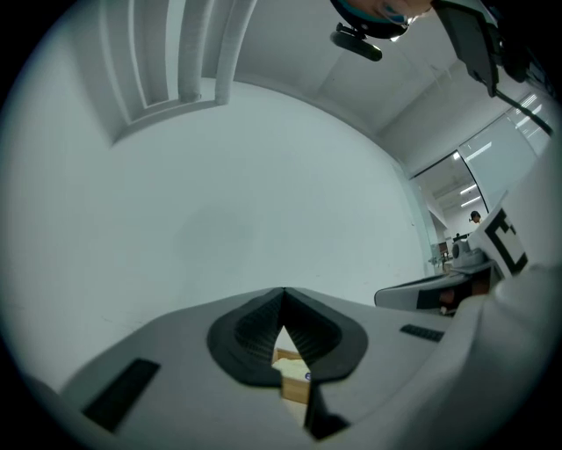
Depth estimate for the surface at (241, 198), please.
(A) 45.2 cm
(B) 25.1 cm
A
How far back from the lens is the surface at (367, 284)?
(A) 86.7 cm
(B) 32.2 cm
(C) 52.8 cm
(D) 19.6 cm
C
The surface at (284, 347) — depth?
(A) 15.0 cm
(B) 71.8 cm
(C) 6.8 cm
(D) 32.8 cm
D
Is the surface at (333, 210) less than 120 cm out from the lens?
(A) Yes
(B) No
A
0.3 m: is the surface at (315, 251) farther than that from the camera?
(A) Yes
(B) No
A
